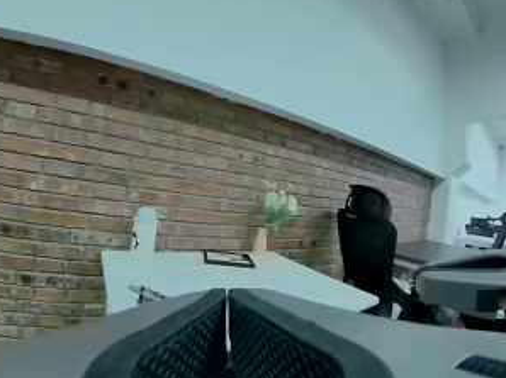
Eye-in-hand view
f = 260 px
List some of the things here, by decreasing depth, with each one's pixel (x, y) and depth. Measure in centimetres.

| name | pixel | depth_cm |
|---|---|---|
| gray desk | [411, 255] | 160.5 |
| black office chair | [367, 244] | 111.4 |
| black tablet | [221, 258] | 98.1 |
| white bottle | [145, 229] | 84.6 |

